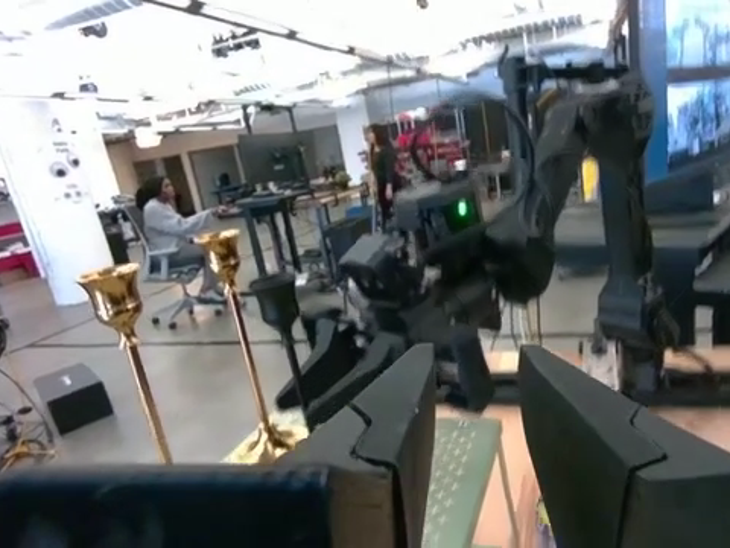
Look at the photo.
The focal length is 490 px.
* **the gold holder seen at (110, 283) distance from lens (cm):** 27.4
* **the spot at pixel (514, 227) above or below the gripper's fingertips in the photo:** above
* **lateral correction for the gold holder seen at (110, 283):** left
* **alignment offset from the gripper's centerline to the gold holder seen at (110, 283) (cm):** 19.2 to the left, 4.1 down
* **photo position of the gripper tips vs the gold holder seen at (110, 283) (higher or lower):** lower
